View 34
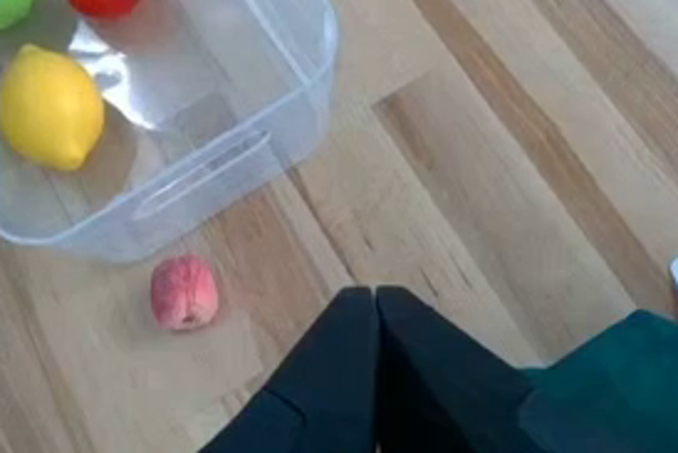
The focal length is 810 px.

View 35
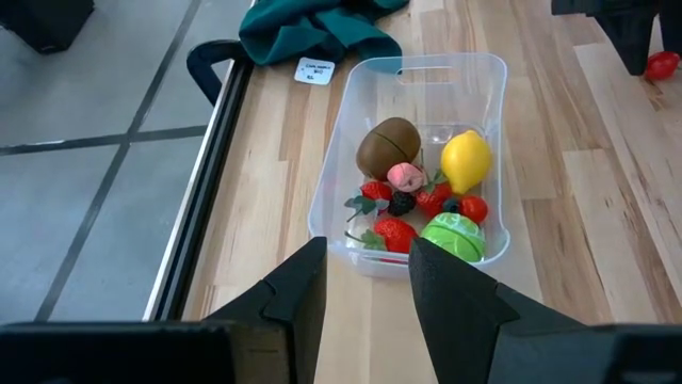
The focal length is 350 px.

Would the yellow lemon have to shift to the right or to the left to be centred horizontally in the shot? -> left
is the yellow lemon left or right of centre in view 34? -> left
